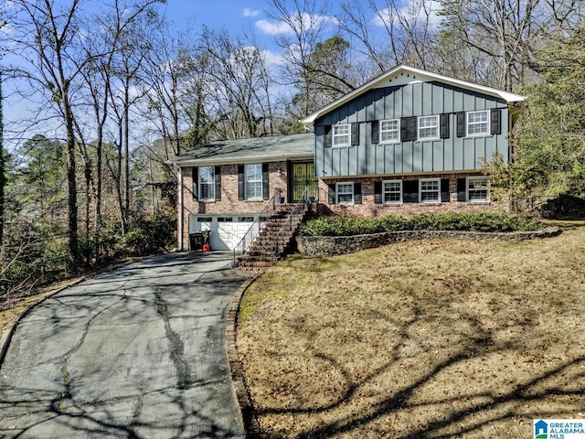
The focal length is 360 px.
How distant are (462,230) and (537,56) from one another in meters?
7.20

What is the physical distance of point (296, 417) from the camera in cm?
509

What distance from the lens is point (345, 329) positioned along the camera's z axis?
737 centimetres

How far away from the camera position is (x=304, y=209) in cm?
1582

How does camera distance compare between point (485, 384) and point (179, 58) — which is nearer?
point (485, 384)

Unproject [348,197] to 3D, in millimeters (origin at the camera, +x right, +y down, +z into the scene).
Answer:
(2557, -1019, 16469)

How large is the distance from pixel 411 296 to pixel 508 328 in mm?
2267

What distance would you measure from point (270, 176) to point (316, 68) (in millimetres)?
14315

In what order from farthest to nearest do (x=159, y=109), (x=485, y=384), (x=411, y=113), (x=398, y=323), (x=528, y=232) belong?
(x=159, y=109) > (x=411, y=113) > (x=528, y=232) > (x=398, y=323) > (x=485, y=384)

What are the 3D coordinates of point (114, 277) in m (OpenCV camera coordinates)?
(-6.40, 2.09, 13.03)

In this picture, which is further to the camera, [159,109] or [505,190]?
[159,109]

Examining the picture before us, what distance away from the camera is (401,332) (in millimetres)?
6992

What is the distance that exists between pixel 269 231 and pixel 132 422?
9991 mm

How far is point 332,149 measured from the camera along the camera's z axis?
1617 cm

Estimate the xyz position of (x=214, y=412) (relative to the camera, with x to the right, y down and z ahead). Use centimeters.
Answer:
(-116, 286, 539)

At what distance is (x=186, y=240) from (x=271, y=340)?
12401 millimetres

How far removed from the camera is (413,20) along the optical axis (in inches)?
1041

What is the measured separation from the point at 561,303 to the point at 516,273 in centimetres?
190

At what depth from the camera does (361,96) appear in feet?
51.8

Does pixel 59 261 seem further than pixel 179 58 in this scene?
No

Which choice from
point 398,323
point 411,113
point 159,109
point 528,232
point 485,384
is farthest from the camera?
point 159,109

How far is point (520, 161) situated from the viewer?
46.0 feet

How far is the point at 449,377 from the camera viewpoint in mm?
5453
